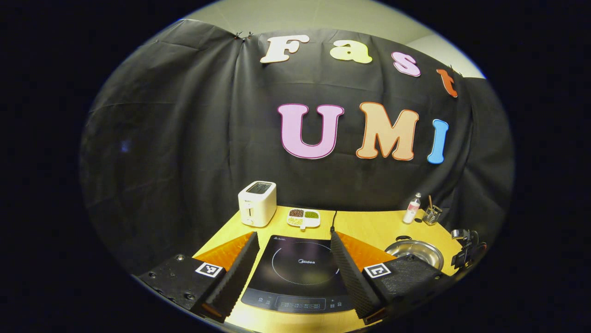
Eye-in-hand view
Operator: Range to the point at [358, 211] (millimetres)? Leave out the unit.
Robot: 714
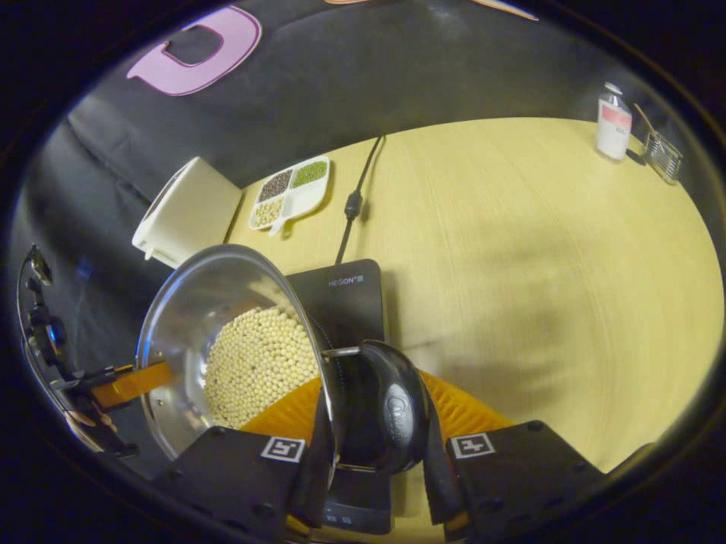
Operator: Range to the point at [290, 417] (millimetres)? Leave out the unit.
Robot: 88
